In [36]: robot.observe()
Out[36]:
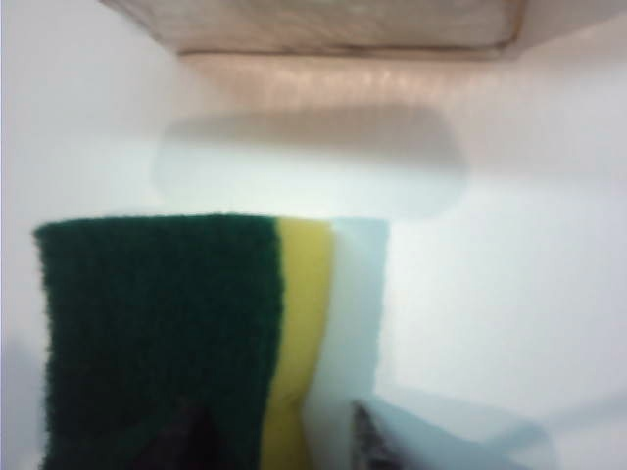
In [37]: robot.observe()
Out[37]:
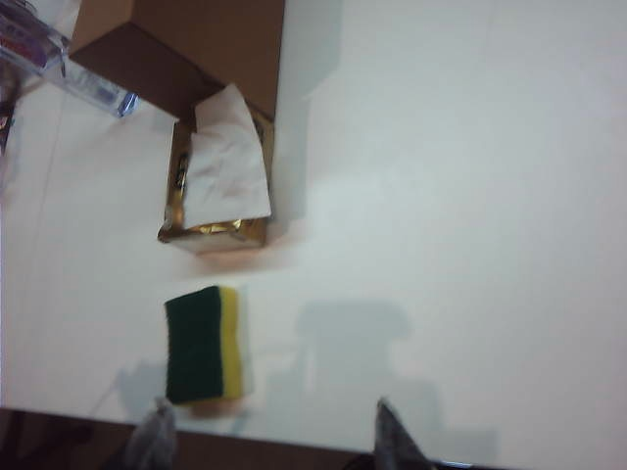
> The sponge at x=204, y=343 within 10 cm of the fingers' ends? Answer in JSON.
{"estimate": false}
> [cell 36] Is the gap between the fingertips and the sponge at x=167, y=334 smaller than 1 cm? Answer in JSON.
{"estimate": false}
